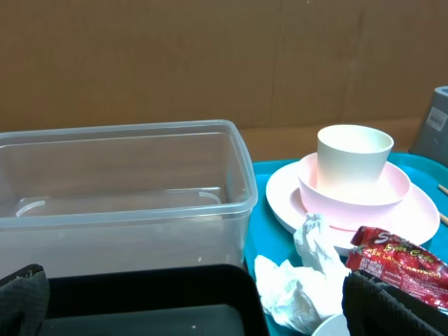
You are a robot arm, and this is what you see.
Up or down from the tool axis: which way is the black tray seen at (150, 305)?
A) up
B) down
B) down
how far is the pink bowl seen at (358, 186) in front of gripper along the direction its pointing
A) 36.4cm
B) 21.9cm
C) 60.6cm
B) 21.9cm
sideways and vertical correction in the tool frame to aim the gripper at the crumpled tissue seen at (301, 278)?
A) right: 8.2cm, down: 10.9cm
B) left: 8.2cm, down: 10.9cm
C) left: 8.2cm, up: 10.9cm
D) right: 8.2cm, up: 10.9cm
A) right: 8.2cm, down: 10.9cm
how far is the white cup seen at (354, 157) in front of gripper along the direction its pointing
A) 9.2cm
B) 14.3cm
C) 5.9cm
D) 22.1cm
D) 22.1cm
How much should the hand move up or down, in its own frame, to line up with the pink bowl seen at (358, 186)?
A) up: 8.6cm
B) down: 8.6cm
B) down: 8.6cm
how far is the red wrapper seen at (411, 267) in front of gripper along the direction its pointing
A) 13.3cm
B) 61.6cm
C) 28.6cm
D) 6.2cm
A) 13.3cm
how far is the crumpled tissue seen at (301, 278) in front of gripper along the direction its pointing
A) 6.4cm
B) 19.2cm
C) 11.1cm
C) 11.1cm
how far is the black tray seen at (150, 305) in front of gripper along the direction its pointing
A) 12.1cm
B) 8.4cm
A) 12.1cm
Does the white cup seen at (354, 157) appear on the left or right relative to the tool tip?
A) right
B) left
A) right
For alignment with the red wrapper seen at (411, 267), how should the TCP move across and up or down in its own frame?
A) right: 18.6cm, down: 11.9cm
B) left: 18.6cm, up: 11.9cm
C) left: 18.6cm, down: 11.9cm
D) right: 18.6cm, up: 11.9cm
A) right: 18.6cm, down: 11.9cm
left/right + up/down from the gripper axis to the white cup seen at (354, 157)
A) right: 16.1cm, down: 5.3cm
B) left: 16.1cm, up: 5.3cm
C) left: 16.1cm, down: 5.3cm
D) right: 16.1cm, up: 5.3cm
A) right: 16.1cm, down: 5.3cm
